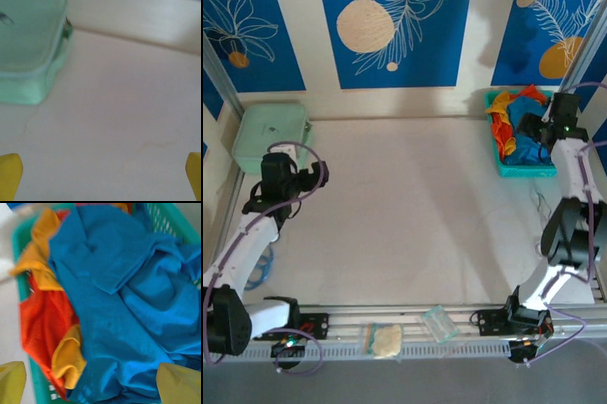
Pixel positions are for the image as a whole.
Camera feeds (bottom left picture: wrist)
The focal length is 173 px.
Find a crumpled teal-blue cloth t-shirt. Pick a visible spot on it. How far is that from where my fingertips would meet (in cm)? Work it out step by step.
Where the fingertips would meet: at (91, 370), depth: about 9.4 cm
Crumpled teal-blue cloth t-shirt: at (134, 304), depth: about 17.7 cm
Forward = object depth - fingertip depth = 17.7 - 9.4 = 8.3 cm
Right of the fingertips: about 4.5 cm
Down from the fingertips: about -3.8 cm
Total distance = sqrt(forward^2 + right^2 + down^2) = sqrt(8.3^2 + 4.5^2 + (-3.8)^2) = 10.2 cm
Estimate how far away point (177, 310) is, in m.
0.17
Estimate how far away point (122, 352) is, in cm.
18.0
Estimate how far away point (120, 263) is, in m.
0.19
